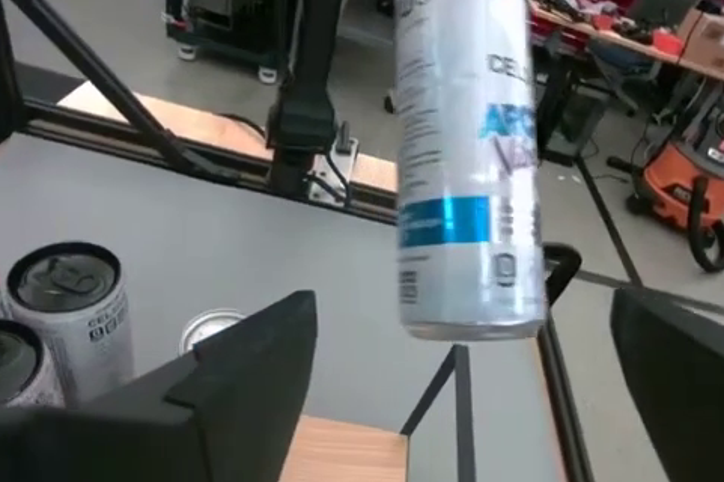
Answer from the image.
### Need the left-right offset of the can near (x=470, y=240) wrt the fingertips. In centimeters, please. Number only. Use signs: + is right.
+1.5

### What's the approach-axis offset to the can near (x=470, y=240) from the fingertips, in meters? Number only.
0.083

